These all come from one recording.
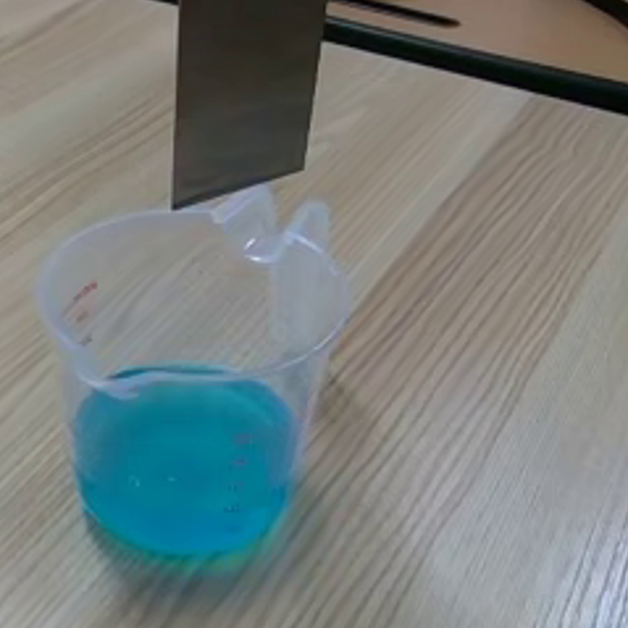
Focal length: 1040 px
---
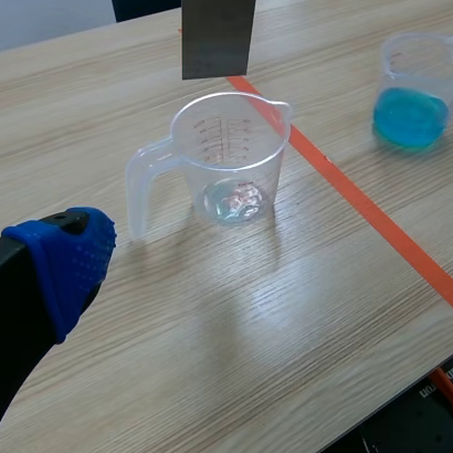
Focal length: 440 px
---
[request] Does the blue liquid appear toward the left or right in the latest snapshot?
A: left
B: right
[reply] B
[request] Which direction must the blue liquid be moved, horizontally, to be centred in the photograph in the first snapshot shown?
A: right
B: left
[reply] A
